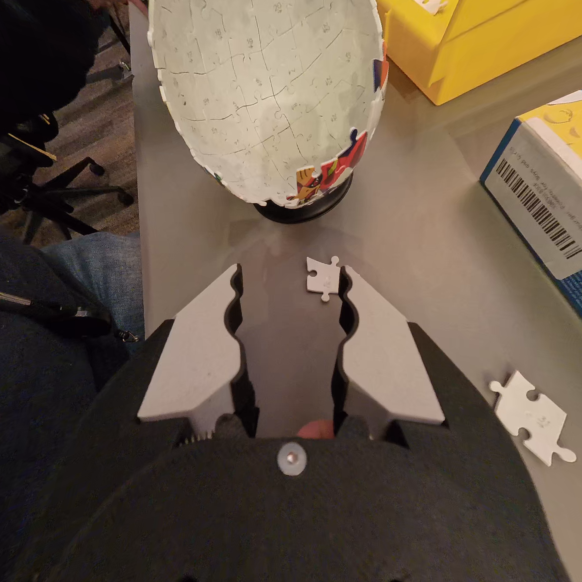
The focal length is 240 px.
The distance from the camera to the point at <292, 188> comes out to 16.1 cm.
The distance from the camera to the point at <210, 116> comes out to 16.1 cm.
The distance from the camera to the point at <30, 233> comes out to 131.4 cm.
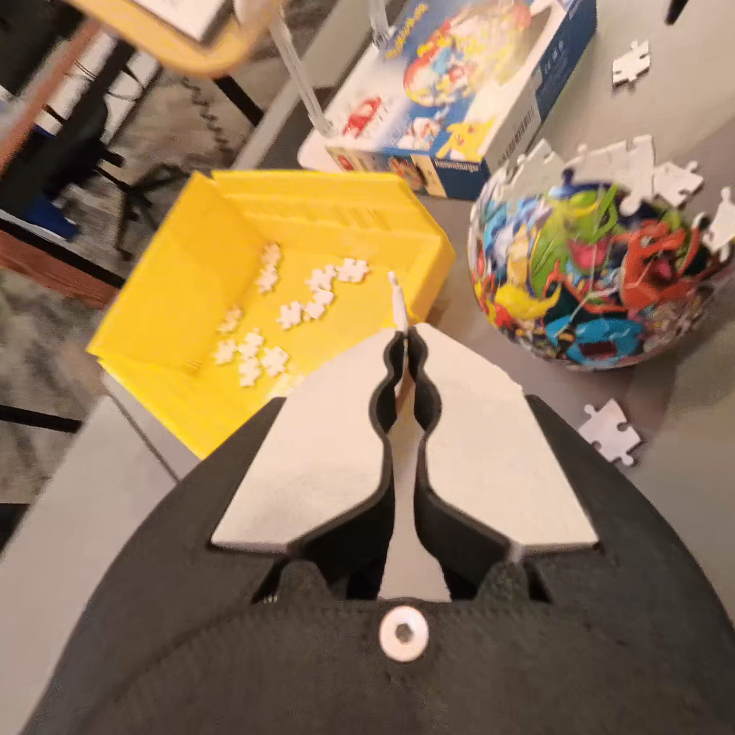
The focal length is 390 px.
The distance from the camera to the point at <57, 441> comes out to 234.5 cm.
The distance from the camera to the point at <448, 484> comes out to 7.1 cm.
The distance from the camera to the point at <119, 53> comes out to 138.7 cm.
